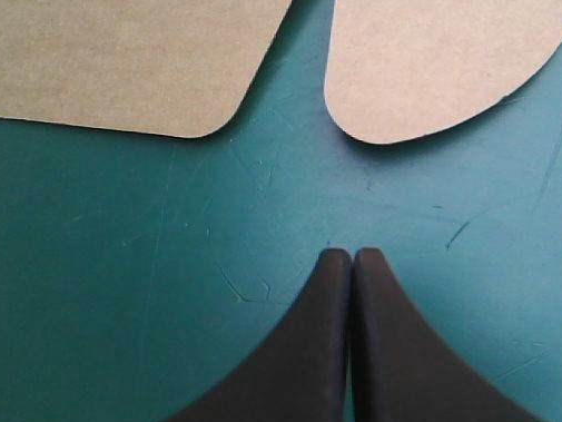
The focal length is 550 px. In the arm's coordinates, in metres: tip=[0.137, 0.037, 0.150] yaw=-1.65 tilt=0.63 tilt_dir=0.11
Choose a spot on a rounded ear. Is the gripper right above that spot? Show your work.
Rounded ear: pixel (457, 26)
Where the gripper would land: (374, 287)
Gap right in the picture: about 0.031 m
Gap up in the picture: about 0.095 m
Picture right, in the arm's axes = (cos(yaw), sin(yaw)) = (cos(-1.65), sin(-1.65)) = (-0.079, -0.997)
Picture up, in the arm's axes = (-sin(yaw), cos(yaw)) = (0.997, -0.079)
Move = gap right * picture right + gap up * picture up = 0.031 * (-0.079, -0.997) + 0.095 * (0.997, -0.079) = (0.092, -0.038) m
Target = tip + move = (0.137, 0.037) + (0.092, -0.038) = (0.229, -0.001) m
Distance to move = sqrt(0.092^2 + (-0.038)^2) = 0.100 m
Lined up (within 0.02 m)? 0.100 >= 0.02, so no
